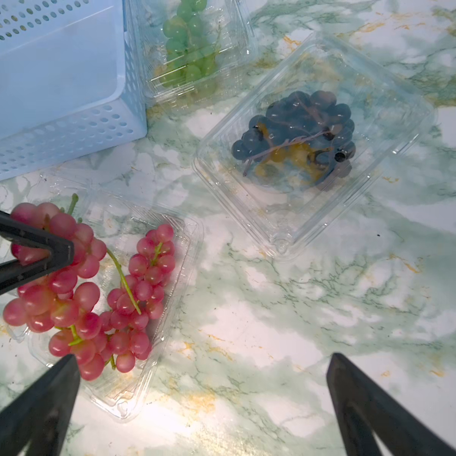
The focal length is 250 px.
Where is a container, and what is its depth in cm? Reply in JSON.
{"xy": [297, 189], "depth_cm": 27.3}
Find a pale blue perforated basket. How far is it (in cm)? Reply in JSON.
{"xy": [54, 57], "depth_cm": 41.1}
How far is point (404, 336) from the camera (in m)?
0.221
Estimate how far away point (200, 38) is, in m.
0.323
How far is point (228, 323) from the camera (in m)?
0.257
